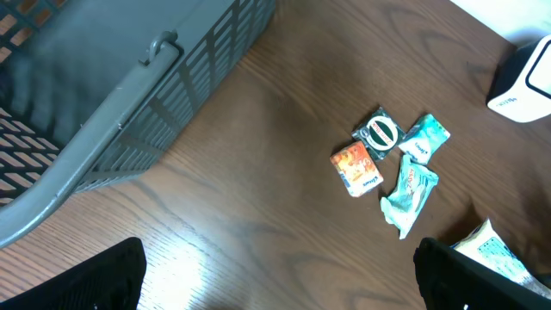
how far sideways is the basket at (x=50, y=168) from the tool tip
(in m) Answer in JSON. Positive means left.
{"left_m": 0.116}
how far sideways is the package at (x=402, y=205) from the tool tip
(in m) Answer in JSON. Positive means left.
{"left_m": -0.198}
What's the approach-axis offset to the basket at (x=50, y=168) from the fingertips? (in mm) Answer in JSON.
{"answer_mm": 53}
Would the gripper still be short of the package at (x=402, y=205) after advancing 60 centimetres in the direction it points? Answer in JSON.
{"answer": false}
